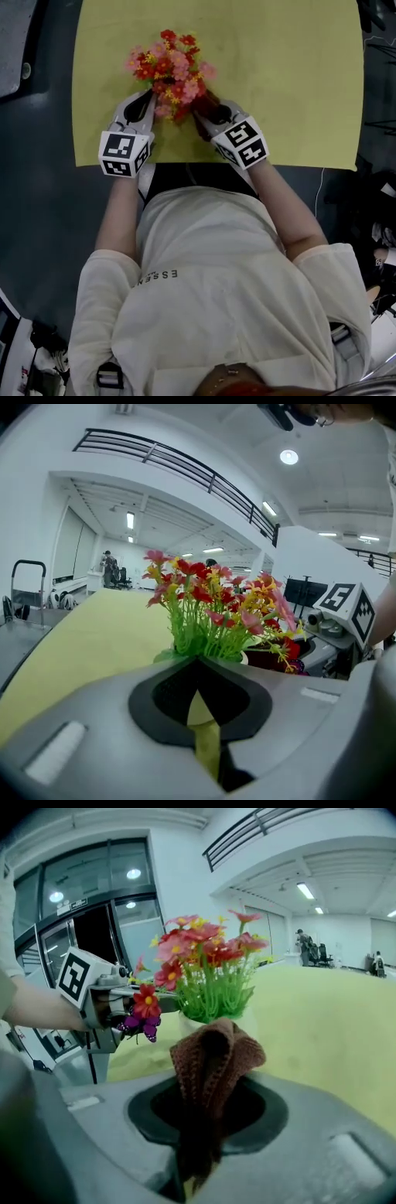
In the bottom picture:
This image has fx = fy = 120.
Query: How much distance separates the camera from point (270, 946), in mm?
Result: 3808mm
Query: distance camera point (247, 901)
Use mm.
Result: 2649mm
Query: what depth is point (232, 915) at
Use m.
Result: 2.581m
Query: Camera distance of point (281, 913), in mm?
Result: 3452mm
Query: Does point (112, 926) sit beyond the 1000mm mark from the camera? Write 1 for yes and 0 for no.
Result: 1
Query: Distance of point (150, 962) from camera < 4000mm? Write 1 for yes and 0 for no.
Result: 1
